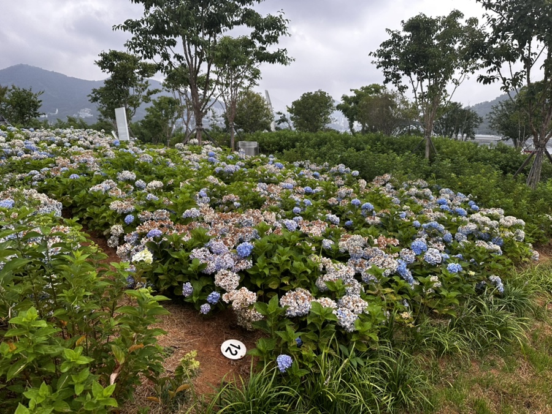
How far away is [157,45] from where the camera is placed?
28.2 ft

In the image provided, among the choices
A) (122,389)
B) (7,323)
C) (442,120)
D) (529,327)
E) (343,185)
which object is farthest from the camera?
(442,120)

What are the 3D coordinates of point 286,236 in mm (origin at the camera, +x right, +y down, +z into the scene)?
(86, 234, 2646)

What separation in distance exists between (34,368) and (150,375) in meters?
0.48

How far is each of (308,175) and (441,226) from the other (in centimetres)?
241

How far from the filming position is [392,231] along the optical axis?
3.45 metres

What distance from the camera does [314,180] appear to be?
4969mm

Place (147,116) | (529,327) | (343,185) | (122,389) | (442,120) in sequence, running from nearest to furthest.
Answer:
(122,389), (529,327), (343,185), (147,116), (442,120)

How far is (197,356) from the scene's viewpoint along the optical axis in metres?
2.04

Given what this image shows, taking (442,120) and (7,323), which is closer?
(7,323)

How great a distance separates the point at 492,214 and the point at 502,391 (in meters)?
2.43

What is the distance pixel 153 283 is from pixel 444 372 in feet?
6.89

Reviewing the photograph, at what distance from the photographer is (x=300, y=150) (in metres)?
8.76

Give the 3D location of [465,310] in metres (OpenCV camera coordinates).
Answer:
(1.49, 0.82, 2.59)

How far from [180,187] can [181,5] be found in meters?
6.11

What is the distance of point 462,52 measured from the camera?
26.9 ft

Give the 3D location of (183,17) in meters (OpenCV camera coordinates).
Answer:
(-2.22, -4.53, 7.89)

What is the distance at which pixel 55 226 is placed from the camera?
2.09m

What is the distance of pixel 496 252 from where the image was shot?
10.3ft

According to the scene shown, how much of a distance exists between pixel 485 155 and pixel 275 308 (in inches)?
336

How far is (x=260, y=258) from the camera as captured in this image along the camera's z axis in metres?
2.35

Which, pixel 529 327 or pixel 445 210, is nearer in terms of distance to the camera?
pixel 529 327

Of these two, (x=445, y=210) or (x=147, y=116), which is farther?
(x=147, y=116)
